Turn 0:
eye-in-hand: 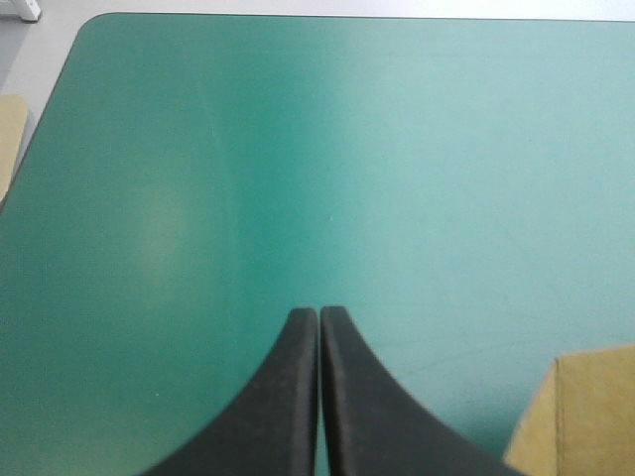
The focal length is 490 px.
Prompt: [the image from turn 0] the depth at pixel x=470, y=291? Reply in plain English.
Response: It's roughly 13.8 inches from the lens.

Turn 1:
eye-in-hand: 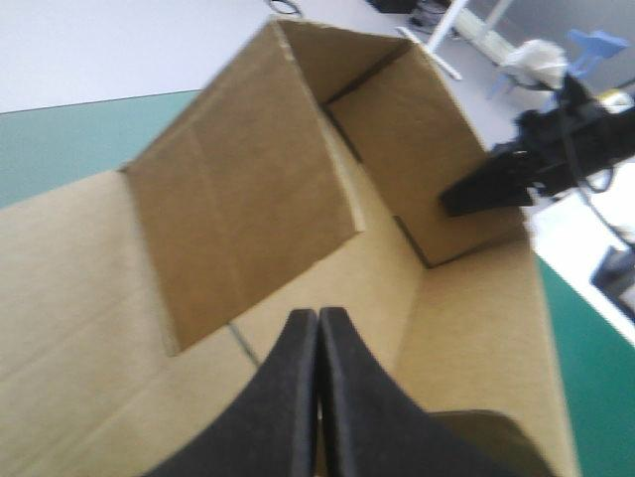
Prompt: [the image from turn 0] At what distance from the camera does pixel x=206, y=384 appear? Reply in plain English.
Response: Its depth is about 12.6 inches.

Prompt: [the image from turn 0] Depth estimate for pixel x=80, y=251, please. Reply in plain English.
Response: It's 14.7 inches away.

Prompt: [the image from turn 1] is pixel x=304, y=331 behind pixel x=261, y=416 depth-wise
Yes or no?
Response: yes

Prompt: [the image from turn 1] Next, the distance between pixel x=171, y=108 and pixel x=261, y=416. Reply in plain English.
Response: Roughly 25.9 inches in a straight line.

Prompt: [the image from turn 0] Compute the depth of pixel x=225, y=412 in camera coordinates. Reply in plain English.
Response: 2.9 inches from the camera.

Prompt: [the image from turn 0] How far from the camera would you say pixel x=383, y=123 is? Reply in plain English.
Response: It's about 17.0 inches away.

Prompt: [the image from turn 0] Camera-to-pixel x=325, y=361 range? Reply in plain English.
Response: Depth: 3.7 inches.

